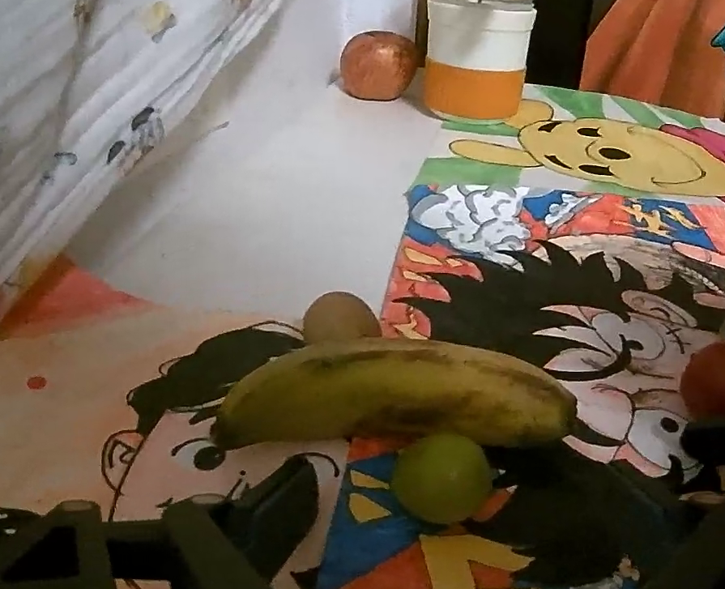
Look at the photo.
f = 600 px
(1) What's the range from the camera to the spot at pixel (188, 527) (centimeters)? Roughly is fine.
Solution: 9cm
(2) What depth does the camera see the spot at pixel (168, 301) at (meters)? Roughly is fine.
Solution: 0.25m
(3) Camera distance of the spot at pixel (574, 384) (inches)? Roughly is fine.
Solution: 8in
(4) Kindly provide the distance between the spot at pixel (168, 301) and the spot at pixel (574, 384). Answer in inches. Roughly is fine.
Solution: 7in
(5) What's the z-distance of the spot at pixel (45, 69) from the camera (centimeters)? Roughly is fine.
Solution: 18cm
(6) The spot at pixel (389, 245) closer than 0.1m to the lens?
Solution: no
